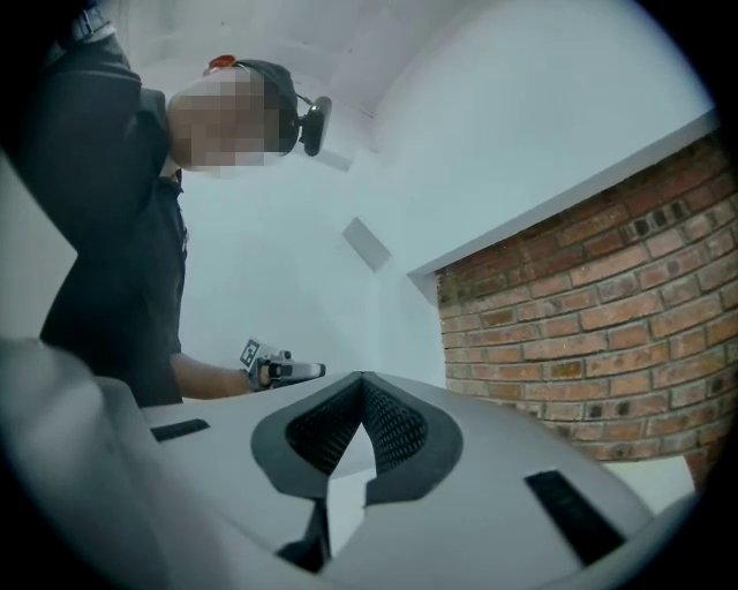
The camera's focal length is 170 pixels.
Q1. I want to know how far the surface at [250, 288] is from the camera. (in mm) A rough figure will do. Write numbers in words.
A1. five hundred thirty-two millimetres

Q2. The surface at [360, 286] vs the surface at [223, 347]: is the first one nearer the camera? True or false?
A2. false

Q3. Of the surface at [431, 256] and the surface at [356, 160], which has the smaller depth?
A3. the surface at [431, 256]

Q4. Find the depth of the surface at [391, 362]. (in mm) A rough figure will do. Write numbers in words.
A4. six hundred twenty-seven millimetres

